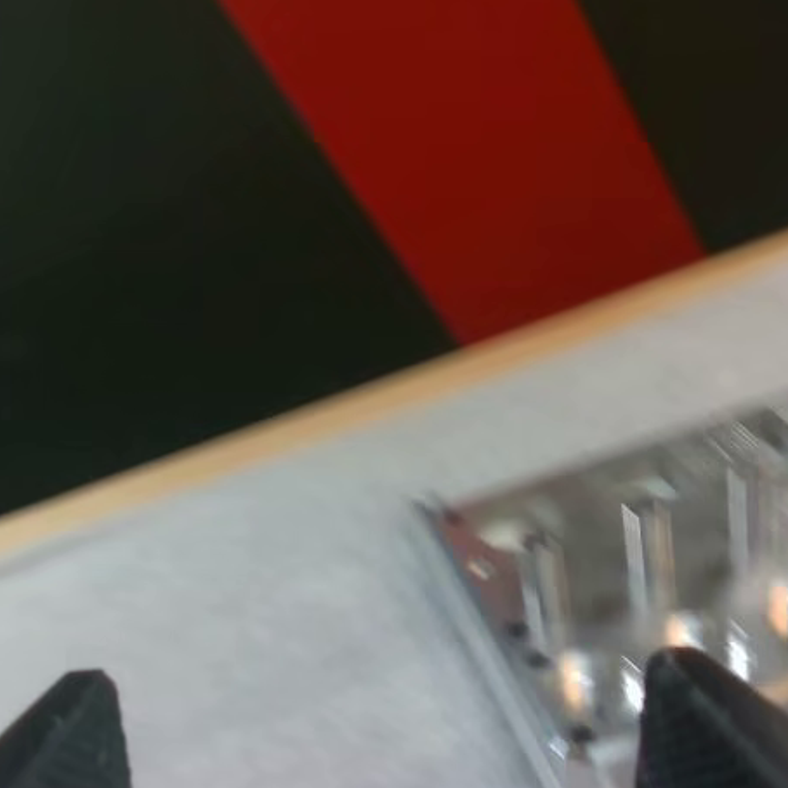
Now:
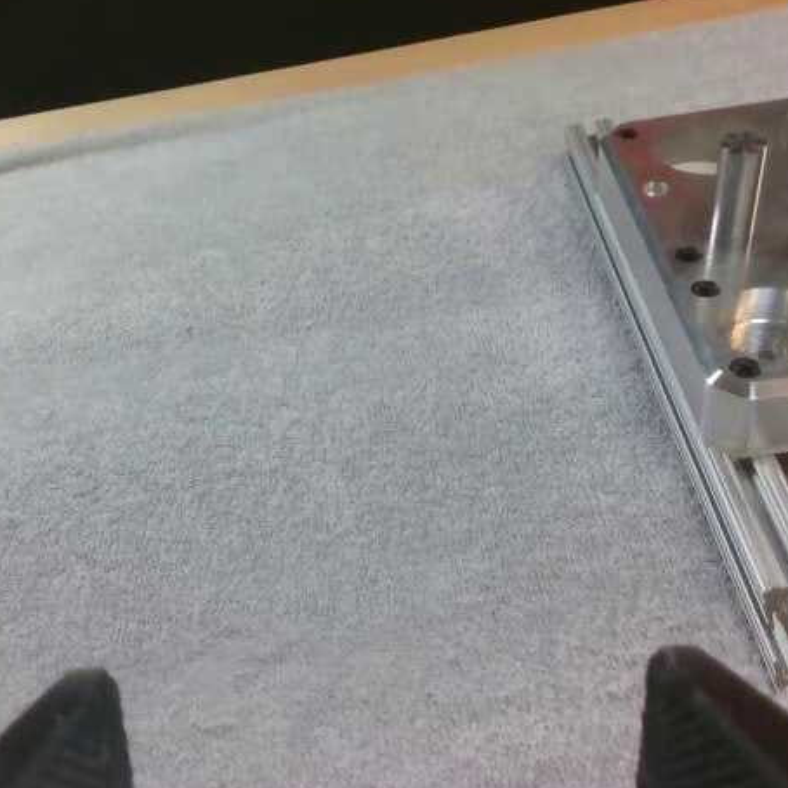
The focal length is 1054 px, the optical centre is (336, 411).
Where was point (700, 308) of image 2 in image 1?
[536, 679]
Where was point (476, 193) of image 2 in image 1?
[340, 568]
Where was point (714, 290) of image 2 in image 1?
[543, 661]
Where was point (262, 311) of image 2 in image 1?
[172, 720]
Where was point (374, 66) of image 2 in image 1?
[233, 455]
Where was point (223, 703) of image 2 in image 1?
out of view
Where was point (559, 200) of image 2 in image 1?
[410, 565]
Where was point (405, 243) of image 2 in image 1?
[287, 628]
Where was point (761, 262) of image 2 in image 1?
[576, 629]
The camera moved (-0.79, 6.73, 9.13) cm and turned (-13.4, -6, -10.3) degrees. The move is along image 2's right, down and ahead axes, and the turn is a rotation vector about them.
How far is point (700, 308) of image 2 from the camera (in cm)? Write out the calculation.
In image 1: (536, 679)
Lens distortion: small
With the camera's turn undone = (536, 679) rotated by (13.4, 6, 10.3) degrees = (615, 472)
Shift in y = 472 - 308 = 164 px
Pixels from centre = 472 - 411 = 61 px
Depth = (focal length · move down - pixels from centre · move ahead) / shift = (1054 · 6.73 - 61 · 9.13) / 164 = (7093.42 - 556.93) / 164 = 6536.49 / 164 = 39.9 cm
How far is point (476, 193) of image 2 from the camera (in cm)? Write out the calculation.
In image 1: (340, 568)
Lens distortion: small
With the camera's turn undone = (340, 568) rotated by (13.4, 6, 10.3) degrees = (444, 330)
Shift in y = 330 - 193 = 137 px
Pixels from centre = 330 - 411 = -81 px
Depth = (focal length · move down - pixels from centre · move ahead) / shift = (1054 · 6.73 - (-81) · 9.13) / 137 = (7093.42 - (-739.53)) / 137 = 7832.95 / 137 = 57.2 cm
